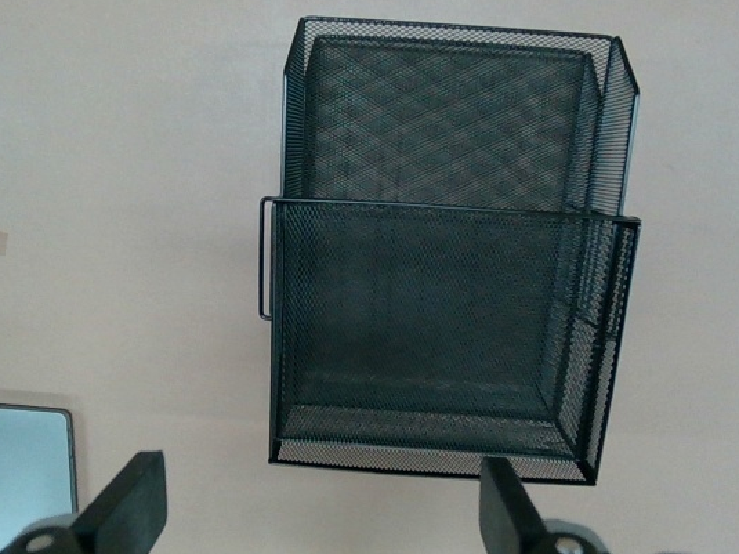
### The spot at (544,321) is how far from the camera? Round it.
21 inches

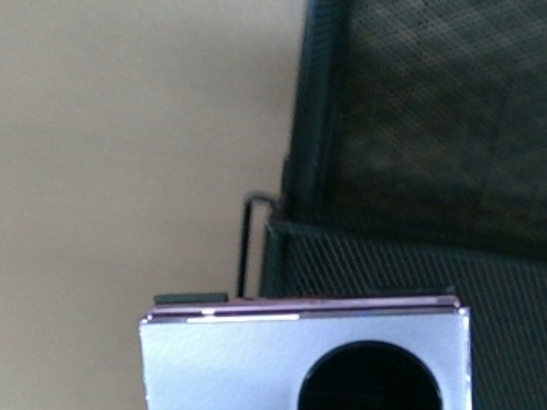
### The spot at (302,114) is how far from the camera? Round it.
9 inches

